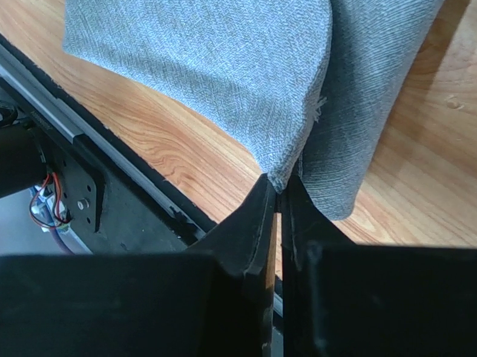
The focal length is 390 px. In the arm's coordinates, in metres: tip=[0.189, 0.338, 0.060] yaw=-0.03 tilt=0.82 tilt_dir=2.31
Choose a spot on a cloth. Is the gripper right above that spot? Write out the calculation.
Cloth: pixel (217, 8)
Where the gripper would land: (303, 167)
Error right in the picture ~ -0.057 m
Error up in the picture ~ 0.063 m
Picture right, in the arm's axes = (cos(yaw), sin(yaw)) = (cos(-0.03), sin(-0.03)) = (1.000, -0.030)
Picture up, in the arm's axes = (-sin(yaw), cos(yaw)) = (0.030, 1.000)
Move = error right * picture right + error up * picture up = -0.057 * (1.000, -0.030) + 0.063 * (0.030, 1.000) = (-0.055, 0.065) m
New position = tip + move = (0.189, 0.338) + (-0.055, 0.065) = (0.134, 0.403) m
Distance to move = sqrt((-0.055)**2 + 0.065**2) = 0.085 m
Lined up (within 0.02 m)? 0.085 >= 0.02, so no
